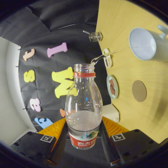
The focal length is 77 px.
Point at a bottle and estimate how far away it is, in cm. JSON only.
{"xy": [84, 105], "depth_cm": 9.2}
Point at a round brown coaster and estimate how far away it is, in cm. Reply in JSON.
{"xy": [139, 91], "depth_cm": 26.1}
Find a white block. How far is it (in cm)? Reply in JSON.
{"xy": [111, 112], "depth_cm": 51.7}
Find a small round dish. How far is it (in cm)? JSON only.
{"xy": [112, 87], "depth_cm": 56.3}
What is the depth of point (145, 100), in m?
0.22
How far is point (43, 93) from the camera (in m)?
0.98
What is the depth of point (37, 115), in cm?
108.0
